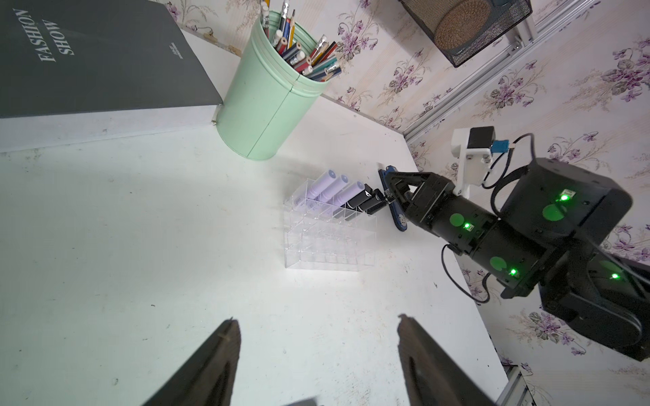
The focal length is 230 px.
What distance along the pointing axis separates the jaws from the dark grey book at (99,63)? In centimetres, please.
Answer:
21.2 cm
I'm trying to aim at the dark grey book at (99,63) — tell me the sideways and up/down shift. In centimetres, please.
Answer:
23.4 cm left and 10.0 cm up
